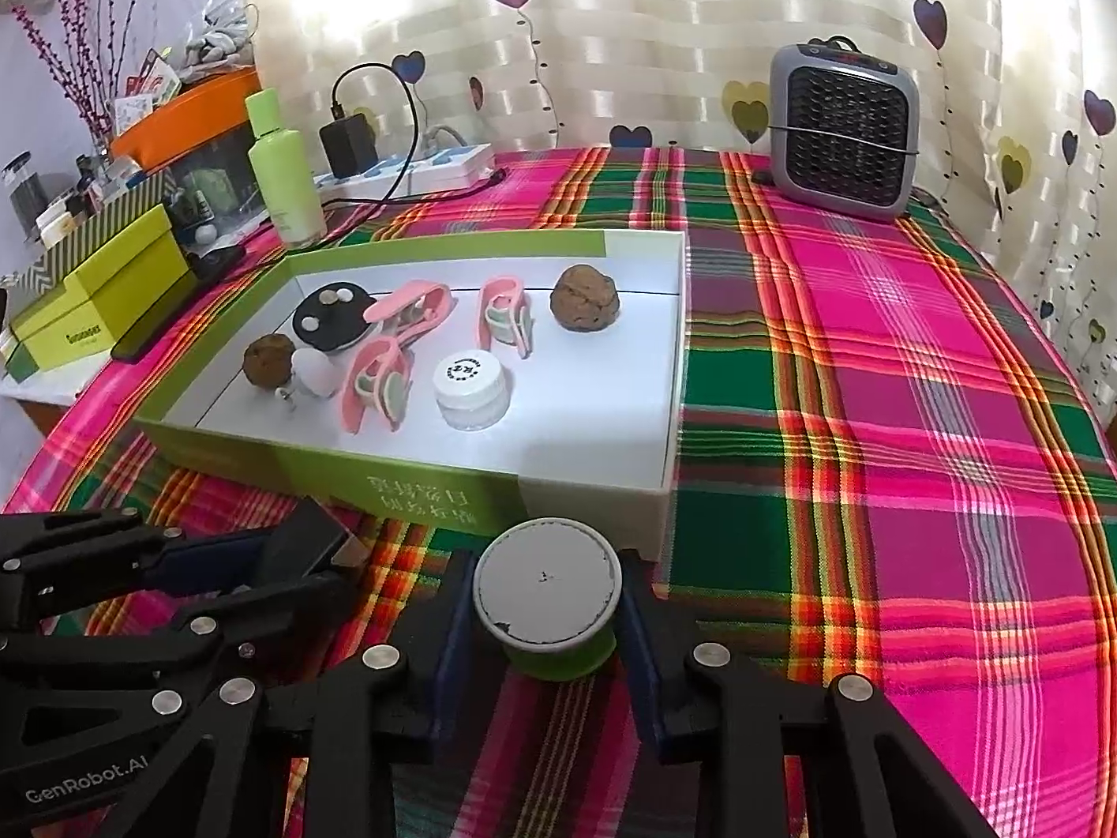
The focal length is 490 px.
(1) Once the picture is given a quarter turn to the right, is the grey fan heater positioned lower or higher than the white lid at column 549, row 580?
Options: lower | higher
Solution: lower
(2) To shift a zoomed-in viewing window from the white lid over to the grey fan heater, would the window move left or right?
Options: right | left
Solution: right
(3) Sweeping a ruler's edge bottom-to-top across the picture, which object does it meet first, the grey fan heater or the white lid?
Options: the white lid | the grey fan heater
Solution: the white lid
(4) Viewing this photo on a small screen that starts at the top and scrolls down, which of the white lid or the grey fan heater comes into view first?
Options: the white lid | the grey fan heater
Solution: the grey fan heater
